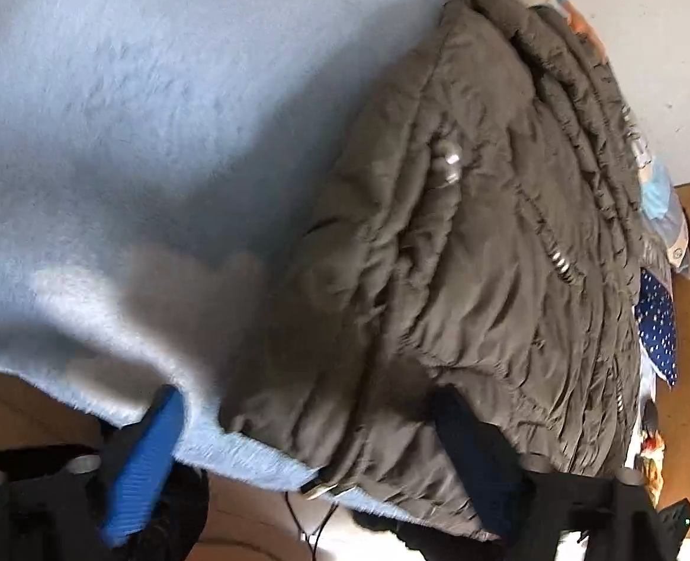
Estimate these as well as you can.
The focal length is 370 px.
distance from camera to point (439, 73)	14cm
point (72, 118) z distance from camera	8cm
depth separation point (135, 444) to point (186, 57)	4cm
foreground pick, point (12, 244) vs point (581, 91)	point (12, 244)
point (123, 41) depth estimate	9cm
